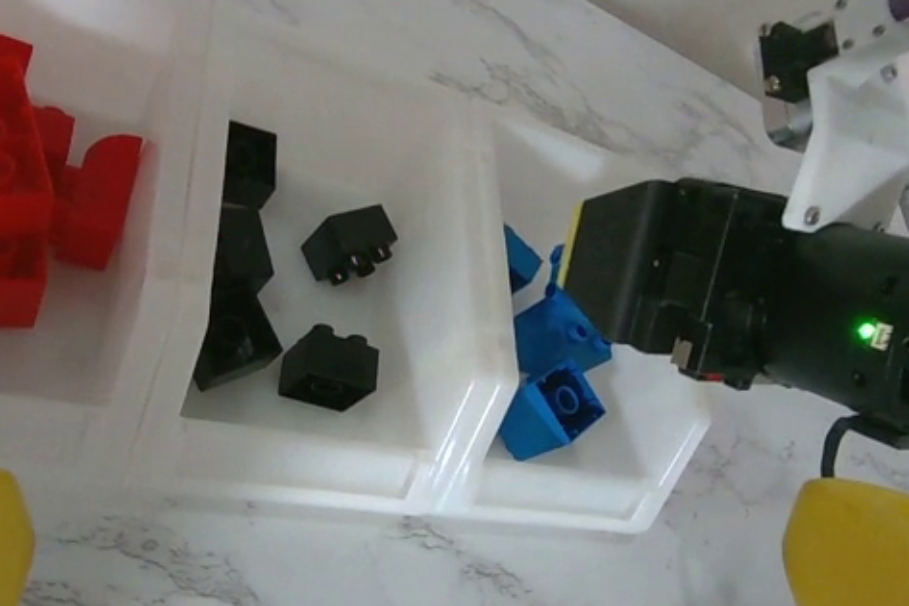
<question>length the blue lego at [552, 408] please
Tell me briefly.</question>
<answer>End to end, the blue lego at [552, 408] spans about 48mm.</answer>
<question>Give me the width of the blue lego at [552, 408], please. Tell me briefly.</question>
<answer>The blue lego at [552, 408] is roughly 32mm across.</answer>
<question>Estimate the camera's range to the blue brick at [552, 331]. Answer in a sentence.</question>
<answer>Seen from the camera, the blue brick at [552, 331] lies at a depth of 376mm.</answer>
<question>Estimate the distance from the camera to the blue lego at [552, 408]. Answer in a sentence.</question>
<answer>In this image, the depth of the blue lego at [552, 408] is roughly 347mm.</answer>
